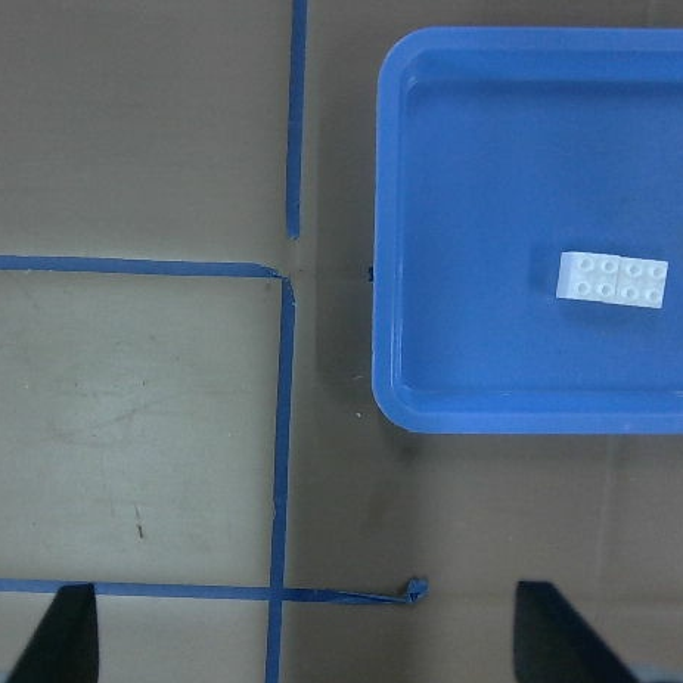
What is the length of the blocks at pixel (614, 278) at its widest or tallest, whichever is longer? About 70 millimetres.
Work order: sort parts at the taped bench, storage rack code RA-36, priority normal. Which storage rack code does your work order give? RA-36
For the blocks at pixel (614, 278), is its width over 14 millimetres? Yep.
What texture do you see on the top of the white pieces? Raised round studs
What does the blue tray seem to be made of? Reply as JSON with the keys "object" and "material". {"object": "blue tray", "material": "plastic"}
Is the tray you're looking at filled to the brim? No, it's mostly empty
